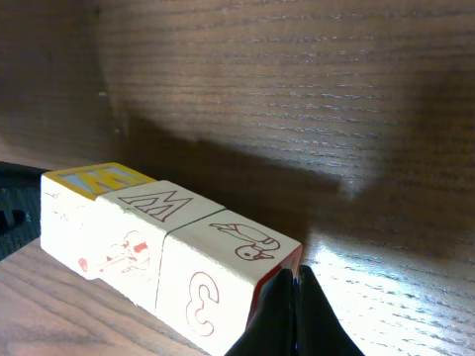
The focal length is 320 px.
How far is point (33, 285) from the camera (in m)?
0.186
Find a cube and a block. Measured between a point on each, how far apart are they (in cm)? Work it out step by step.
Cube: pixel (142, 211), depth ≈ 9.8 cm
Block: pixel (226, 252), depth ≈ 8.7 cm
Difference in the image plane ≈ 2.9 cm
Depth difference = 9.8 − 8.7 = 1.1 cm
Straight-line distance = √(difference in the image plane² + depth difference²) = √(2.9² + 1.1²) = 3.1 cm
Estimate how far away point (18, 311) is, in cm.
19.6
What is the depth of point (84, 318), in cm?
17.2
